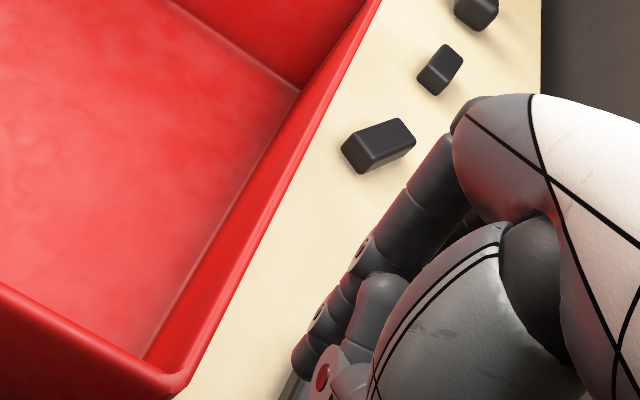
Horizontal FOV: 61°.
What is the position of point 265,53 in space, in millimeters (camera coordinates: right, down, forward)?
(-72, -192, 715)

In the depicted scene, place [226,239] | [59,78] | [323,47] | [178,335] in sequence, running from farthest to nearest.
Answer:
1. [323,47]
2. [59,78]
3. [226,239]
4. [178,335]

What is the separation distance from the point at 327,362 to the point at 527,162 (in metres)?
0.079

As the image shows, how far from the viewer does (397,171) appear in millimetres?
769

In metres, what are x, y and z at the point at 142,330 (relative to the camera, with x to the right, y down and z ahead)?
(-0.151, 0.111, 0.462)

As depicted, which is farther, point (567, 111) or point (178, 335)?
point (178, 335)

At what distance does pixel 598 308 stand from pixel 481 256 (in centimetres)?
2.1

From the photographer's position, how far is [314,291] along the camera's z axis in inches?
23.04

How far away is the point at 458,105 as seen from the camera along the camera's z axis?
3.141ft

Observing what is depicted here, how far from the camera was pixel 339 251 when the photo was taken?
63.4 centimetres

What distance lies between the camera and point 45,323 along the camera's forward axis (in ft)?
0.751

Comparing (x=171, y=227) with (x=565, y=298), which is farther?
(x=171, y=227)

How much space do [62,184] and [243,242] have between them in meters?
0.270

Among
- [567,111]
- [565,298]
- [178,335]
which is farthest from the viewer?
[178,335]

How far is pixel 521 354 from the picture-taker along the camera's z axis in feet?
0.262

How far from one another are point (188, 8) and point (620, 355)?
722 millimetres

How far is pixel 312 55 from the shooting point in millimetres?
697

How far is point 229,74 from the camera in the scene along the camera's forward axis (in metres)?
0.687

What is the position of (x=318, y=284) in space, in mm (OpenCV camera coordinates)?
(-2, 92, 593)

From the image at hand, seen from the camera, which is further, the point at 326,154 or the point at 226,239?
the point at 326,154

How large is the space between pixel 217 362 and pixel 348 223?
0.247m

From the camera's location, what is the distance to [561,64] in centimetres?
171.0
